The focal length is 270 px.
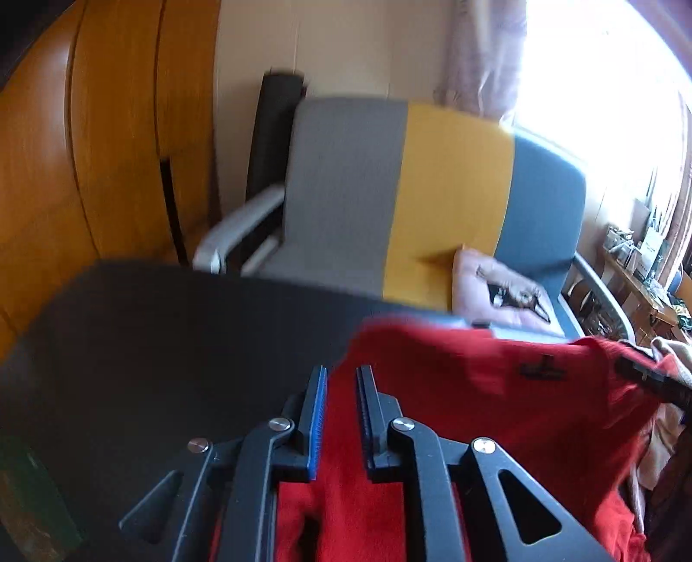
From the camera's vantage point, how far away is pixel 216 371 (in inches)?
10.43

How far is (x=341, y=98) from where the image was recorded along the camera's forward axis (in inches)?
26.93

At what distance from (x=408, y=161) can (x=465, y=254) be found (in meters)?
0.36

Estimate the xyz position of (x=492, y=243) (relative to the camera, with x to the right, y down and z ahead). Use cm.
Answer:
(54.2, -18.9, 82.7)

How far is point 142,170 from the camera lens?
60.6 cm

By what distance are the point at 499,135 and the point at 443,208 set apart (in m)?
0.34

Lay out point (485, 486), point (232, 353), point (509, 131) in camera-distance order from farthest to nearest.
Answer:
point (509, 131) → point (232, 353) → point (485, 486)

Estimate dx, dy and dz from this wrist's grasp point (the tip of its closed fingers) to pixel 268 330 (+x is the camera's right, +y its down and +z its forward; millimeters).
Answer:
(-91, 9, 189)

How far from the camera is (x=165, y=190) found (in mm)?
742

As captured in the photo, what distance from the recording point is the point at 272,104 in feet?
2.39

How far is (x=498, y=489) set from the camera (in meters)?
0.04

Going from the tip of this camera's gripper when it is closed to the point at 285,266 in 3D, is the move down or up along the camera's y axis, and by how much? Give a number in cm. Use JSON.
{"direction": "up", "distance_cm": 12.7}

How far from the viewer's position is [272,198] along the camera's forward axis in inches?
30.10

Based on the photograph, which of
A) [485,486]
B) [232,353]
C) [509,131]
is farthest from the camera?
[509,131]

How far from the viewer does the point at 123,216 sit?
1.930 ft

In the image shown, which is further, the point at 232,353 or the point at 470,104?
the point at 470,104

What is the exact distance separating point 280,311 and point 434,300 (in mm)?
533

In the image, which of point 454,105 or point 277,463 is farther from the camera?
point 454,105

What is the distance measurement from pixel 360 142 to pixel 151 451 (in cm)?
88.8

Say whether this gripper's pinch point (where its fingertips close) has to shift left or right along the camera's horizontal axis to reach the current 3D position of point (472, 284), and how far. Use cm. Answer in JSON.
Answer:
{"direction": "right", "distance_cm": 39.5}

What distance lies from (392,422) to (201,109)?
1193mm

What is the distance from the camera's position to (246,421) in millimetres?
225

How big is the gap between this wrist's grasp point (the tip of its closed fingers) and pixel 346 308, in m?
0.23

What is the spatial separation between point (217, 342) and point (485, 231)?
881mm

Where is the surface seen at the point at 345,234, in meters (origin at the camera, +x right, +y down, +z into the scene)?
(0.015, -0.211, 0.889)

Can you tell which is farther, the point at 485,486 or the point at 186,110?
the point at 186,110

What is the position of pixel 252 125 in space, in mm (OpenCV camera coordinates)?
(-370, -710, 885)
